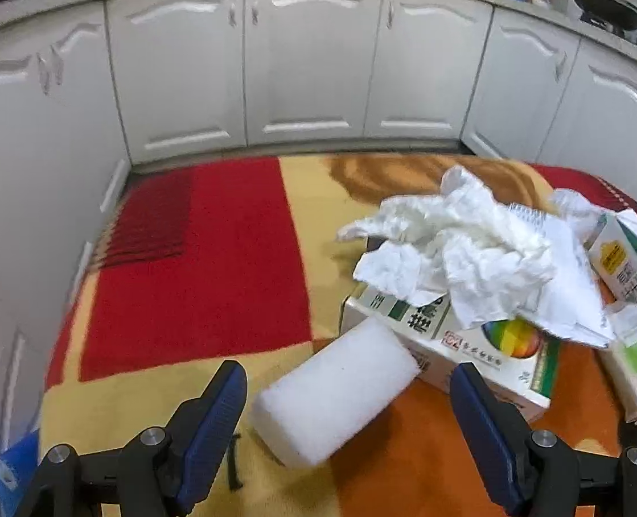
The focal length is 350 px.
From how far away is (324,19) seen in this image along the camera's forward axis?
3.172 feet

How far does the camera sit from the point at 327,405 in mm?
104

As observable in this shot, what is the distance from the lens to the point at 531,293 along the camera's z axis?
123mm

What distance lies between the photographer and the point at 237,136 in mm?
1218

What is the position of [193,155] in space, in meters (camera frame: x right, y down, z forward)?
(-0.471, -0.390, 1.223)

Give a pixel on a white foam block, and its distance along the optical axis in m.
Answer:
[336, 400], 0.106 m

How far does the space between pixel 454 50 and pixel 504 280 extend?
53.35 inches

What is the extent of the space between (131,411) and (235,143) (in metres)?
1.23

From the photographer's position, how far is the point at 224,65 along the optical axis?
1.01 metres

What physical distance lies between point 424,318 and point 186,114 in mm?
1217

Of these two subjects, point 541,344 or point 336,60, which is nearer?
point 541,344

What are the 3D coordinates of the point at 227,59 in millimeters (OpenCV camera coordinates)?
(-311, -661, 1001)

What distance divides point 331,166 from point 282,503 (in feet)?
0.79

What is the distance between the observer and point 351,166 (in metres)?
0.28

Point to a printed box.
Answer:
(473, 360)

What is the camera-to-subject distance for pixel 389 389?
0.12m

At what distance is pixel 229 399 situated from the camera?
9.6 centimetres

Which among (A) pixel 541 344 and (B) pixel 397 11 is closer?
(A) pixel 541 344

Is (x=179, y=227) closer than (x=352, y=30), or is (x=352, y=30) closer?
(x=179, y=227)
